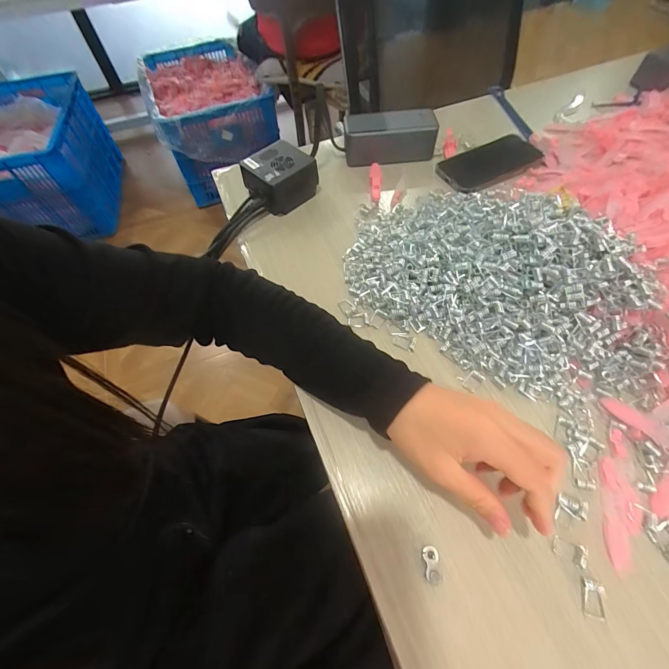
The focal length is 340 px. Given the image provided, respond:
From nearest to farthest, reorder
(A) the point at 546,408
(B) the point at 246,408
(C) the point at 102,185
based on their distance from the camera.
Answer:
(A) the point at 546,408 → (B) the point at 246,408 → (C) the point at 102,185

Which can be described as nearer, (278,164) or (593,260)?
(593,260)

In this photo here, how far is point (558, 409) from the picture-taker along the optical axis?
0.309 m

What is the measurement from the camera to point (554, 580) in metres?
0.249

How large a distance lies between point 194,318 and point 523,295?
0.309 metres

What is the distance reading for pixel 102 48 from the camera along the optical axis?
1.733m

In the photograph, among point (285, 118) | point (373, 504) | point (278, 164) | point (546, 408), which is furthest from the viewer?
point (285, 118)

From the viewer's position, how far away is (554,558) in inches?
10.07

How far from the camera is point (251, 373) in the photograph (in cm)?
109.9

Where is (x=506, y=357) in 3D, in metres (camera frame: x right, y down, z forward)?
(0.164, 0.022, 0.325)

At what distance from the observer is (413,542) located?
26.4cm

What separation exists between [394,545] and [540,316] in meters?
0.243

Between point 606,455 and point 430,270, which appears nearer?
point 606,455

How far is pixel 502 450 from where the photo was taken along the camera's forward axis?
22.0 centimetres

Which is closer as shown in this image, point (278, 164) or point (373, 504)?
point (373, 504)

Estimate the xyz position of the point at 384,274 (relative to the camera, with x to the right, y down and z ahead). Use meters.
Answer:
(0.055, -0.066, 0.377)

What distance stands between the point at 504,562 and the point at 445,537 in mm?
43

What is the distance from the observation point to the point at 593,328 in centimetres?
31.4

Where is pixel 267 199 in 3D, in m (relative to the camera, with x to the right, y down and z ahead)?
(-0.088, -0.177, 0.447)

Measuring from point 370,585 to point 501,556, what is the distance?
100 millimetres

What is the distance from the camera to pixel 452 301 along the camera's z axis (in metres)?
0.347

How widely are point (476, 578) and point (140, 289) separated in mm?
338

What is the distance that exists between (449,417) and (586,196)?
364 mm
